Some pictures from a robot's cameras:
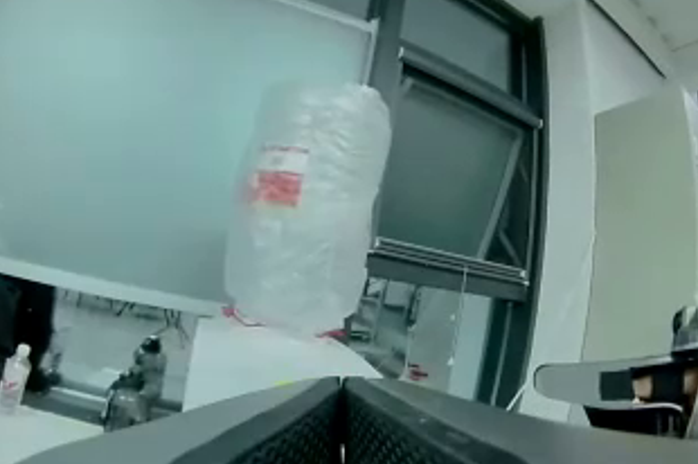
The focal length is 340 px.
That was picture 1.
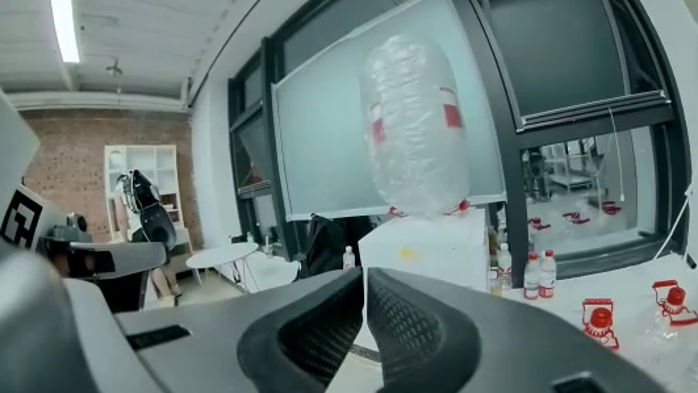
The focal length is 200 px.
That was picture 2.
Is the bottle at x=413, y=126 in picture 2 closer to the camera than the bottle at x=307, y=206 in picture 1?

Yes.

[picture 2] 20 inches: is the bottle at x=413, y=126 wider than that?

No.

